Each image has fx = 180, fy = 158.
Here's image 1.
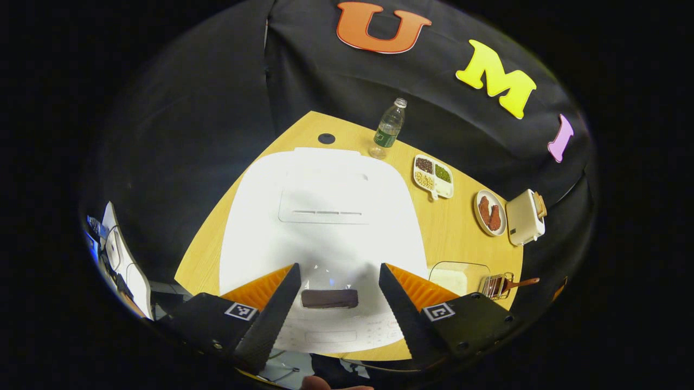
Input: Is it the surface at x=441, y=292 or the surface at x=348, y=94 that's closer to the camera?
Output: The surface at x=441, y=292
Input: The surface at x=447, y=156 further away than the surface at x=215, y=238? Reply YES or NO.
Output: YES
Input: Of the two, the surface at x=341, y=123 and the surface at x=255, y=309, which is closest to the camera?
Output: The surface at x=255, y=309
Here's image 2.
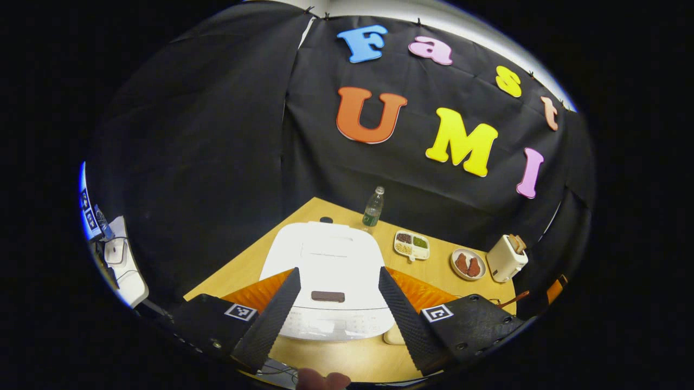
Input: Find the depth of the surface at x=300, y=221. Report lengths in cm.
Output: 63 cm
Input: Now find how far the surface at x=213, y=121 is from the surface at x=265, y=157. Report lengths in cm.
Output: 35 cm
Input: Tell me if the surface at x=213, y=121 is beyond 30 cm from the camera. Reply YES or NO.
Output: YES
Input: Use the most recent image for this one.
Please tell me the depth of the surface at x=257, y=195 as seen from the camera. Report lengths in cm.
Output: 82 cm
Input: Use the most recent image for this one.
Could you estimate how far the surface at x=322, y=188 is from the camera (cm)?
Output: 88 cm
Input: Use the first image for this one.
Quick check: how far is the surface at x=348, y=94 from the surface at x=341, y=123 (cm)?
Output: 15 cm
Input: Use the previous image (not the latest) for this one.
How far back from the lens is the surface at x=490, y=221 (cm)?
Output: 42 cm
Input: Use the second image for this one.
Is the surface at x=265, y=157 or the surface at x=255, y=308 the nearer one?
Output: The surface at x=255, y=308
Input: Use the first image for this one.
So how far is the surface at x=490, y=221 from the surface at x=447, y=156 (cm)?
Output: 36 cm
